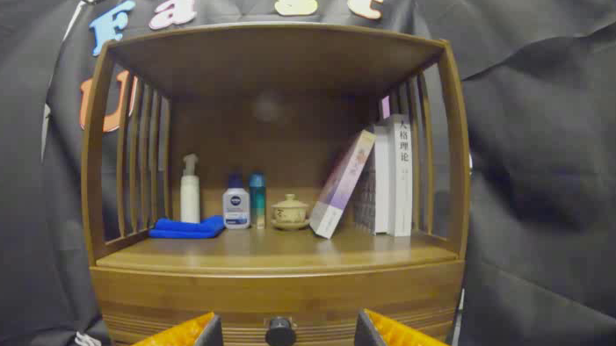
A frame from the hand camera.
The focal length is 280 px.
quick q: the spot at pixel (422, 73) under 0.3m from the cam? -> No.
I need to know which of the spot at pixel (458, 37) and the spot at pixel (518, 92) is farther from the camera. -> spot at pixel (458, 37)
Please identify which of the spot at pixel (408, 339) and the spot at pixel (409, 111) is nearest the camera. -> spot at pixel (408, 339)
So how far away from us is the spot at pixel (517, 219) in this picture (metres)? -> 0.757
